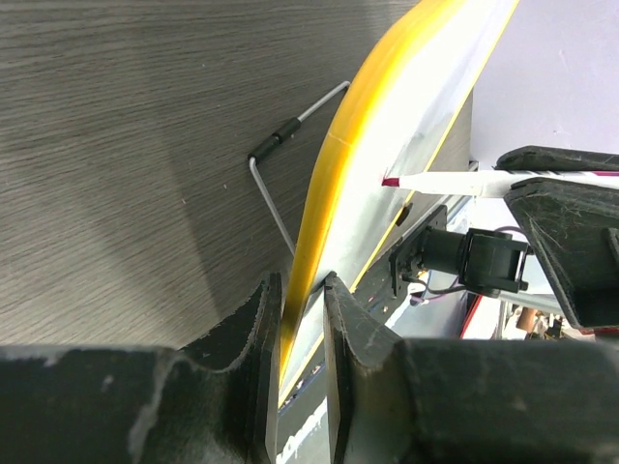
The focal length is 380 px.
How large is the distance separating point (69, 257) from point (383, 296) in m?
0.400

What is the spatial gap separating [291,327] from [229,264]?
0.165 metres

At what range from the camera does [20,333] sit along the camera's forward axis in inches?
7.11

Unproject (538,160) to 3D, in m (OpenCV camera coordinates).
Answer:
(0.082, -0.026, 0.135)

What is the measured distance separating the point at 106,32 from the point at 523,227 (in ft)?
0.689

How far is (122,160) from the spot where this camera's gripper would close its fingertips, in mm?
127

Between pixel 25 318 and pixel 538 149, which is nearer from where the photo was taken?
pixel 538 149

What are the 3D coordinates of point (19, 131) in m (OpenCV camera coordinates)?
(-0.129, -0.045, 0.166)

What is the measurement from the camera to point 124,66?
196mm

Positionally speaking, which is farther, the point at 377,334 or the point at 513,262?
the point at 513,262

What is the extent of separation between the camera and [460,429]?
0.098 ft

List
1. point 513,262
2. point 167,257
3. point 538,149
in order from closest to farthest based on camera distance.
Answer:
point 538,149, point 167,257, point 513,262

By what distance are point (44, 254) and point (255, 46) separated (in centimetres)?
18.6

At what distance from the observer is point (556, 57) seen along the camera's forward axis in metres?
0.617

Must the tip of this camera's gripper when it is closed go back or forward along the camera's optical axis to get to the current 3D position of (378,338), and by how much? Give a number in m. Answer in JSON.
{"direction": "back", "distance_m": 0.068}

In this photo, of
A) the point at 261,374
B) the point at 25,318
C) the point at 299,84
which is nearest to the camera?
the point at 261,374

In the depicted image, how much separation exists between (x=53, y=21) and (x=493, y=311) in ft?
3.934

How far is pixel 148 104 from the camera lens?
21.0 centimetres

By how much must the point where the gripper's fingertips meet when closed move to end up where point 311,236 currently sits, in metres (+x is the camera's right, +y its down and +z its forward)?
(0.004, -0.018, -0.045)

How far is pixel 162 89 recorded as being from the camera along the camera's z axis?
0.215 meters

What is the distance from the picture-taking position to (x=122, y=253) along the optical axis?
0.214 meters

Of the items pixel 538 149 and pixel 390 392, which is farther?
pixel 538 149

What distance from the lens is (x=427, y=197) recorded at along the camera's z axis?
0.591m

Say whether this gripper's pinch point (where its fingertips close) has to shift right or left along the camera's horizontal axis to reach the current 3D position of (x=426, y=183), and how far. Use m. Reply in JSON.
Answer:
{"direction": "right", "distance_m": 0.046}

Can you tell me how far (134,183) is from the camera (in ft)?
0.697

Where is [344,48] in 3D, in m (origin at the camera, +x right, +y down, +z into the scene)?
(0.032, -0.171, 0.348)
